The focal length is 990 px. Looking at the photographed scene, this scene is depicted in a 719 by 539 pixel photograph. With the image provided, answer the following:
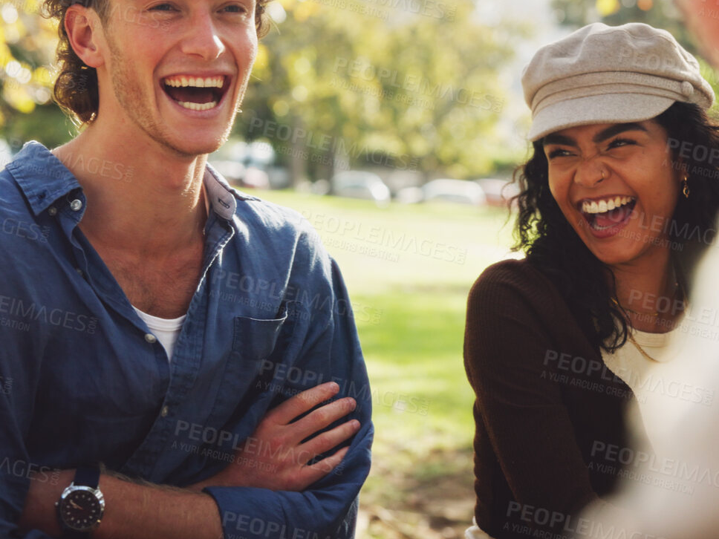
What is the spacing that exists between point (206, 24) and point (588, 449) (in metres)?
1.72

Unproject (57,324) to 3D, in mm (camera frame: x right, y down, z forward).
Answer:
(-766, 139, 2538)

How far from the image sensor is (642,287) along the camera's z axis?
3.22 m

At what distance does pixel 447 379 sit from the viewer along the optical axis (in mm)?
10923

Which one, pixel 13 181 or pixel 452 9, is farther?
pixel 452 9

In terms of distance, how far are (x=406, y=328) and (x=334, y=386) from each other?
11.0 meters

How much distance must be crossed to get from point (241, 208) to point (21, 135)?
39890 mm

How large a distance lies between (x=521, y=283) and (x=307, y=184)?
44.1m

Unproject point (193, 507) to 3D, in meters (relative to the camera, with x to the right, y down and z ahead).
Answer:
(-0.41, 0.59, 2.49)

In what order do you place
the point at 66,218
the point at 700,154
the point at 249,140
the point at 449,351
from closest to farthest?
the point at 66,218 < the point at 700,154 < the point at 449,351 < the point at 249,140

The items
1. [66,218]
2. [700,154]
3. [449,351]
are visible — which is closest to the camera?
[66,218]

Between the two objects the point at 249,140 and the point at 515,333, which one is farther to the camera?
the point at 249,140

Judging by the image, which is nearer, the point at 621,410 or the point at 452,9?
the point at 621,410

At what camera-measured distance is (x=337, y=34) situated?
104ft

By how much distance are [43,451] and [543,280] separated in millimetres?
1543

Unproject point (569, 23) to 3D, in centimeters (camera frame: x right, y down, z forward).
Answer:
(833, -977, 3918)

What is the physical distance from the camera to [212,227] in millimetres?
2957

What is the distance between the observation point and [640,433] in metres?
2.96

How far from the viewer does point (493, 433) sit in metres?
2.96

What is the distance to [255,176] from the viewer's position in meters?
47.5

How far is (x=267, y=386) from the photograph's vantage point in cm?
288

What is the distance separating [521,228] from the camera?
3391 mm

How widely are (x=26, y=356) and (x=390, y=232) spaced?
21636 millimetres
